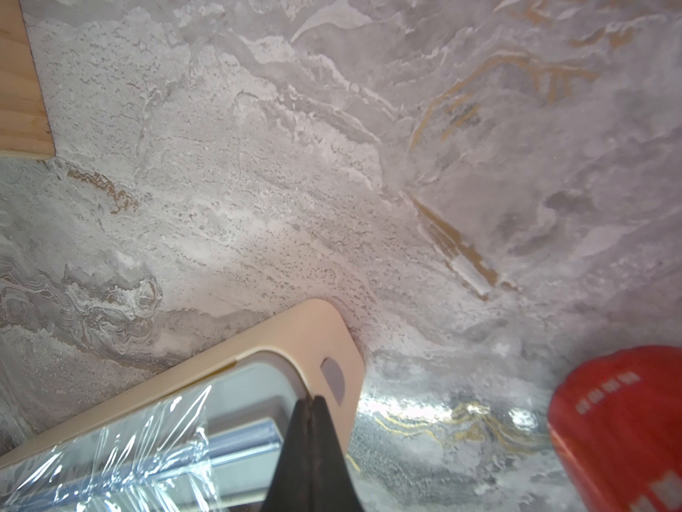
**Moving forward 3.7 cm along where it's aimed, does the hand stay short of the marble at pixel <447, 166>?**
Yep.

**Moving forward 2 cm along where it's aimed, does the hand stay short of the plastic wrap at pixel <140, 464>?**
Nope.

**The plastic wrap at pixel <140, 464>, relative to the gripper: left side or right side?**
Left.

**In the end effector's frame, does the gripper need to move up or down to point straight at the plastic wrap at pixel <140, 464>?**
Down.

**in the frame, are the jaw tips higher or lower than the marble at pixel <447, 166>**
Lower.

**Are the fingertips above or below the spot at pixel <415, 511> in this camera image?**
Above.

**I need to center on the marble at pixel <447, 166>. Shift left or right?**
Right.

